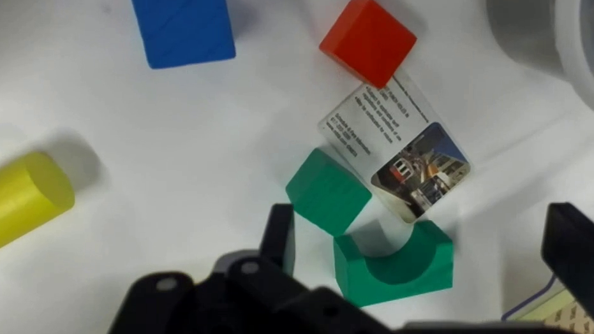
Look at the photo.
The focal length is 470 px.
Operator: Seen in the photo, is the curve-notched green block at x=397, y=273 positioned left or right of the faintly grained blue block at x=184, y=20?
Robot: right
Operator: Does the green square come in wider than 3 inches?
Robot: no
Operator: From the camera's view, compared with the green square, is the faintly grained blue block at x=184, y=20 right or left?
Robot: left
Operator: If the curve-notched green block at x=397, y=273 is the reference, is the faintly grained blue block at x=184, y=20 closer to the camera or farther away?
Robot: closer
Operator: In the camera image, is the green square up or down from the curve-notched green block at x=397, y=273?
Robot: up
